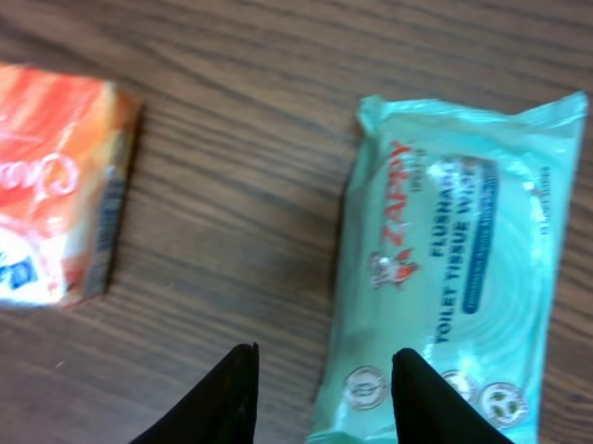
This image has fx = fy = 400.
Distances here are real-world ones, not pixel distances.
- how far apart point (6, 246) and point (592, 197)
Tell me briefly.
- roughly 20.0 cm
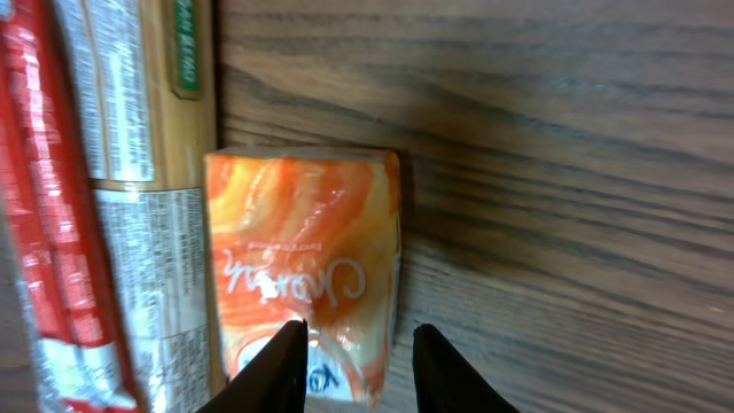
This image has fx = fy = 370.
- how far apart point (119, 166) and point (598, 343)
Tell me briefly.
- roughly 14.9 cm
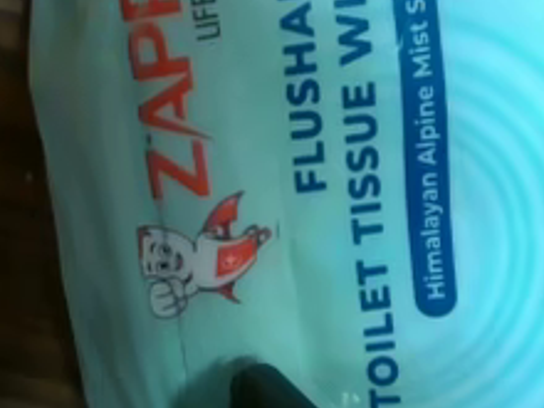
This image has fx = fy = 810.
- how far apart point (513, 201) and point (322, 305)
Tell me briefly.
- roughly 2.5 cm
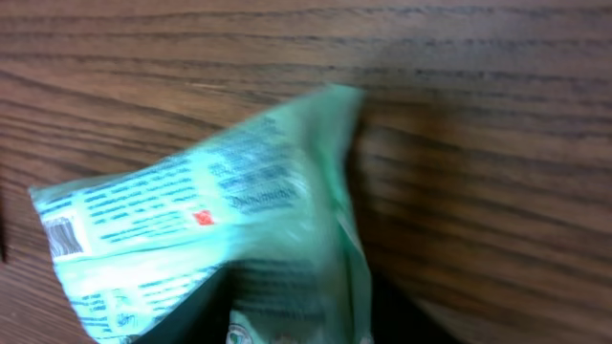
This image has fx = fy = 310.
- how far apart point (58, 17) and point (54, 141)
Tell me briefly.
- roughly 4.9 cm
